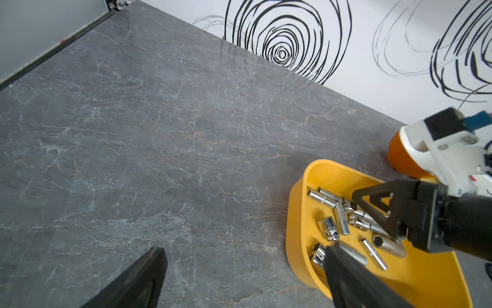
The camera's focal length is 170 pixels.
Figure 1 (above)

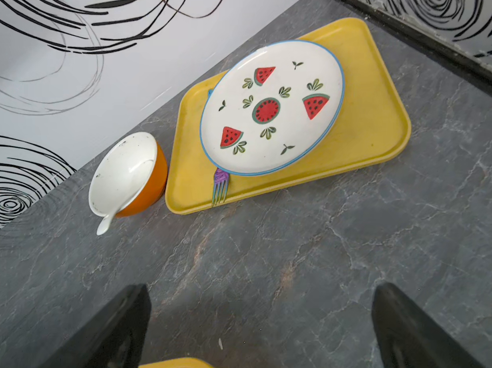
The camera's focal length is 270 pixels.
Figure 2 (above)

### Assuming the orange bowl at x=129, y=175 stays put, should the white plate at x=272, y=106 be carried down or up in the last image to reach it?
down

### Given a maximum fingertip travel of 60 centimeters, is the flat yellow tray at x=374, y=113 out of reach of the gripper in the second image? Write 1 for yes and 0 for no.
0

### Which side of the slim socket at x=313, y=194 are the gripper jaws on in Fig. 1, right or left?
left

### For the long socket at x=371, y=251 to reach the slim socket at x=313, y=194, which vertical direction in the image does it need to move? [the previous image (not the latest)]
up

